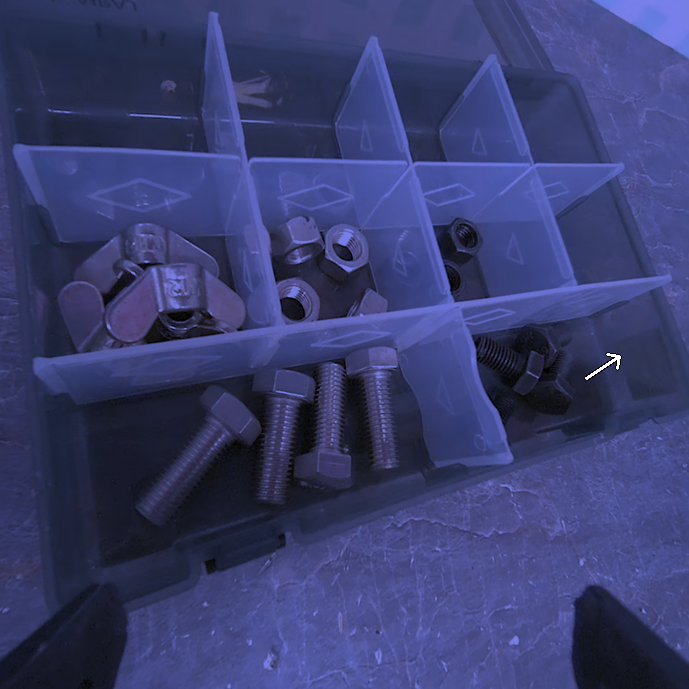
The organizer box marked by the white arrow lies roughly 25.1 centimeters from the fingertips.
